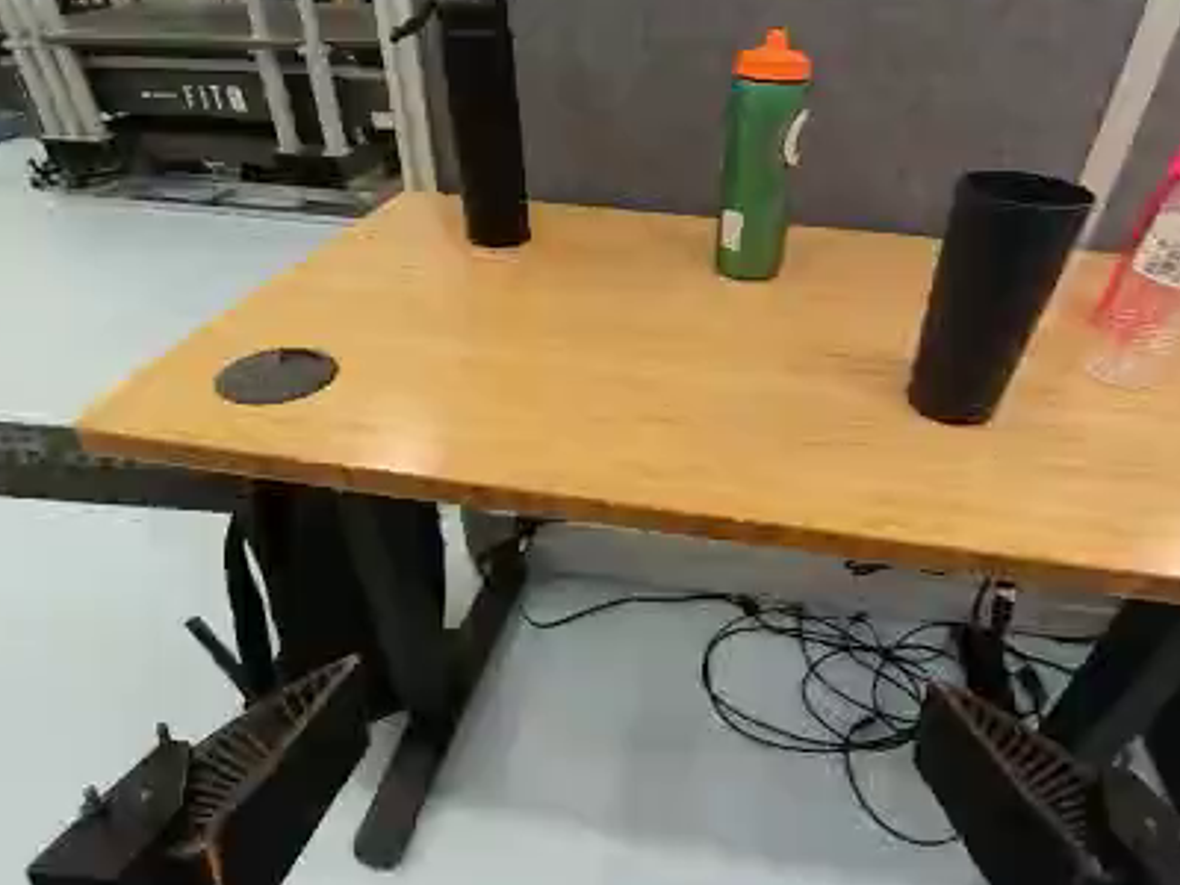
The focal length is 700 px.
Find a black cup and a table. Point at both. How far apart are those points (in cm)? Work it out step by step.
Black cup: at (998, 296), depth ≈ 46.1 cm
Table: at (641, 458), depth ≈ 50.0 cm
Offset in the image plane ≈ 25.7 cm
Depth offset = 50.0 - 46.1 = 3.9 cm
Straight-line distance = sqrt(offset in the image plane^2 + depth offset^2) = sqrt(25.7^2 + 3.9^2) = 26.0 cm
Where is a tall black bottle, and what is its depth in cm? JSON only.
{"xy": [488, 116], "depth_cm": 68.8}
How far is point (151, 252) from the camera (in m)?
2.423
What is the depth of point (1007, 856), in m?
0.140
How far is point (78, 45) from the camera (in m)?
2.366
